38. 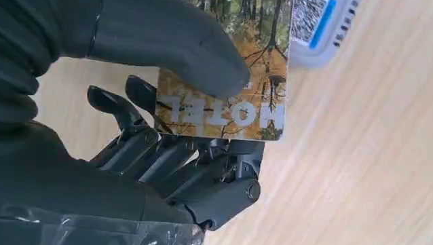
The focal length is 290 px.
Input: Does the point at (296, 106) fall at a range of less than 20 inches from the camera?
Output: Yes.
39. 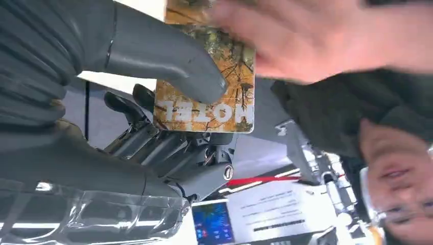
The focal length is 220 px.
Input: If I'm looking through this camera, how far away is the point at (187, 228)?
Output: Approx. 146.1 inches.
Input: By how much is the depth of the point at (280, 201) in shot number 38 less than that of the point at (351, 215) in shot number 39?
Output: 49.2 inches.
